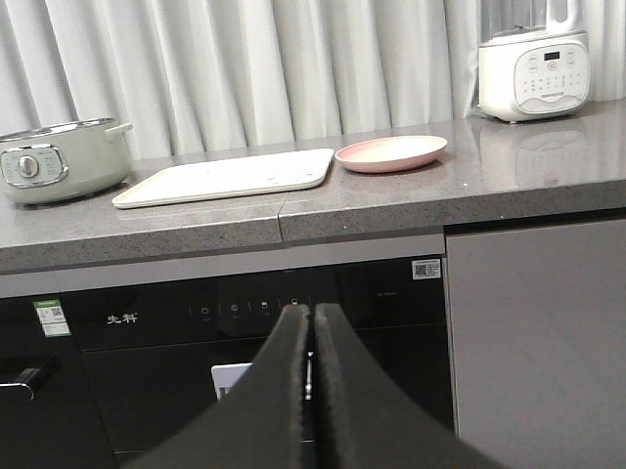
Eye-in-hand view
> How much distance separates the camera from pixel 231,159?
About 1.155 m
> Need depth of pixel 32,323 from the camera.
About 0.795 m
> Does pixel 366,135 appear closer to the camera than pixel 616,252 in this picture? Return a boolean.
False
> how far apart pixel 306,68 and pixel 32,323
About 0.840 m
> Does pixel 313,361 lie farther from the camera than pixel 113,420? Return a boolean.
False
